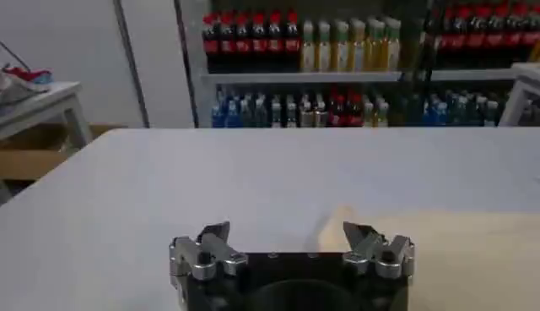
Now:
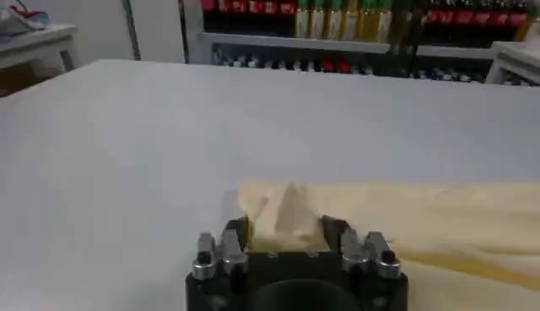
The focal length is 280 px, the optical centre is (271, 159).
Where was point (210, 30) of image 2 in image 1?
[214, 72]
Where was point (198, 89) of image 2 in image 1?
[221, 166]
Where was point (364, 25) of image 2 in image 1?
[372, 55]
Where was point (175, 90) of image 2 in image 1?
[196, 172]
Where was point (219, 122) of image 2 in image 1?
[257, 222]
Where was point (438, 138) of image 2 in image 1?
[524, 222]
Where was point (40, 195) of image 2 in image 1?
out of view
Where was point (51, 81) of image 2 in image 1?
[56, 170]
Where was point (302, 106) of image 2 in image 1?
[346, 185]
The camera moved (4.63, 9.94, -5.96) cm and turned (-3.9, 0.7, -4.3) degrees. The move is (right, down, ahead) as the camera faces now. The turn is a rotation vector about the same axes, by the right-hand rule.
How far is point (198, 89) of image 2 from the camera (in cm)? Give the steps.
Same point in image 1: (221, 166)
Lens distortion: small
Without the rotation = (221, 166) rotated by (3.9, -0.7, 4.3) degrees = (218, 143)
Disparity in y = 143 - 89 = 54 px
Pixels from centre = 143 - 159 = -16 px
Depth = (focal length * move down - pixels from centre * move ahead) / disparity = (280 * 9.94 - (-16) * (-5.96)) / 54 = (2783.2 - 95.36) / 54 = 2687.84 / 54 = 49.8 cm
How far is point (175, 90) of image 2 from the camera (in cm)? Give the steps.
Same point in image 1: (196, 172)
Lens distortion: small
Without the rotation = (196, 172) rotated by (3.9, -0.7, 4.3) degrees = (192, 147)
Disparity in y = 147 - 90 = 57 px
Pixels from centre = 147 - 159 = -12 px
Depth = (focal length * move down - pixels from centre * move ahead) / disparity = (280 * 9.94 - (-12) * (-5.96)) / 57 = (2783.2 - 71.52) / 57 = 2711.68 / 57 = 47.6 cm
